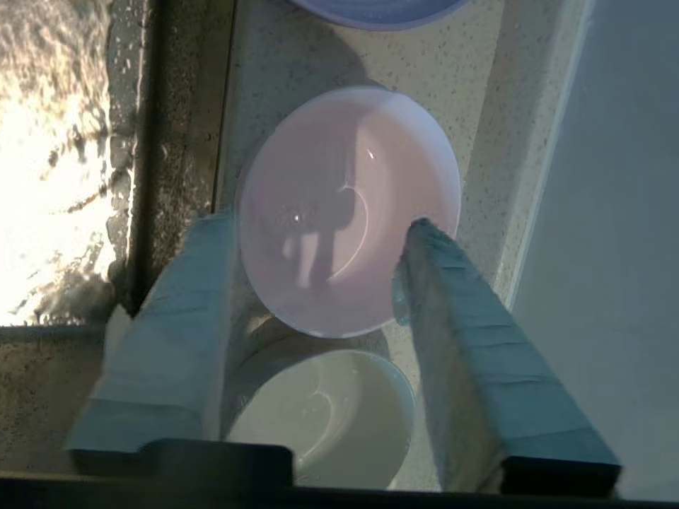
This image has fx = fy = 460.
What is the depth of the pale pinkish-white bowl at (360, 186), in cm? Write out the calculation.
Actual size ≈ 13.5 cm
Opposite edges: (269, 309), (420, 107)
Size in pixels = √((420 − 269)² + (309 − 107)²) = 252 px
Distance from the camera = focal length × actual size ÷ size in pixels = 460 × 13.5 ÷ 252 = 24.6 cm
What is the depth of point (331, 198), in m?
0.261
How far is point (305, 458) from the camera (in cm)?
30.8
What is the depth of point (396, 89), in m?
0.259
